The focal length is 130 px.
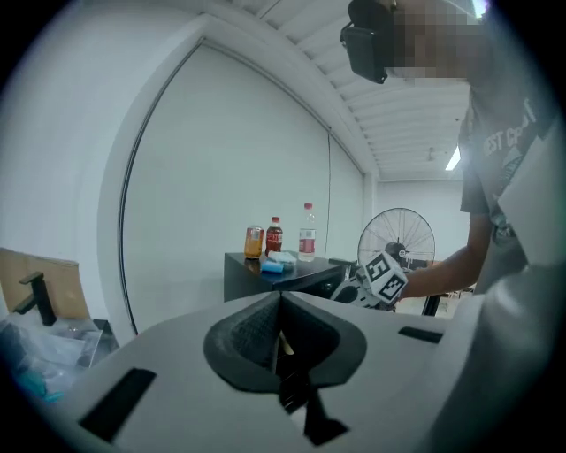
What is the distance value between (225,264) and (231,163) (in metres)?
0.586

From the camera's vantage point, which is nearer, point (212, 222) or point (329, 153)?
point (212, 222)

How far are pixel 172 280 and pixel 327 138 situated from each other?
206.5 cm

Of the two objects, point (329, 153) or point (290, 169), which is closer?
point (290, 169)

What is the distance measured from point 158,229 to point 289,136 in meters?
1.172

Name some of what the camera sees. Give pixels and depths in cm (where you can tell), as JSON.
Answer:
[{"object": "orange jar", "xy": [255, 240], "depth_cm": 46.7}, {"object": "blue container", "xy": [277, 262], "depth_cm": 37.5}, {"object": "water bottle", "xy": [307, 234]}, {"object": "cola bottle", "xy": [274, 236], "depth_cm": 46.6}, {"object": "standing fan", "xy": [395, 236]}]

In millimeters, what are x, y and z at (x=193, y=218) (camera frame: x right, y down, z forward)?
(-465, -38, 623)

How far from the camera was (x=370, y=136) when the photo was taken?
1798 millimetres

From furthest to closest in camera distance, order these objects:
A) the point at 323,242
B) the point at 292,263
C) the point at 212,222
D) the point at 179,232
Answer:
the point at 323,242 > the point at 212,222 > the point at 179,232 > the point at 292,263

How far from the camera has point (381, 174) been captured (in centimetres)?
287.1

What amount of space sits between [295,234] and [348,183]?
4.799 ft

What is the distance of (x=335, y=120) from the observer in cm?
138.7

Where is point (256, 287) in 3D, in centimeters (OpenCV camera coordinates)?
(-6.3, 15.3, 31.4)

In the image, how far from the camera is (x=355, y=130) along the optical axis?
5.270 ft

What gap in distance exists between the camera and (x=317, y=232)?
1328 mm

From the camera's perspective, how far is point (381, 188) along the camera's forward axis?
2.951 meters

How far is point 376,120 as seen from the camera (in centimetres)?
144.2

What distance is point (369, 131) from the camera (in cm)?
169.3
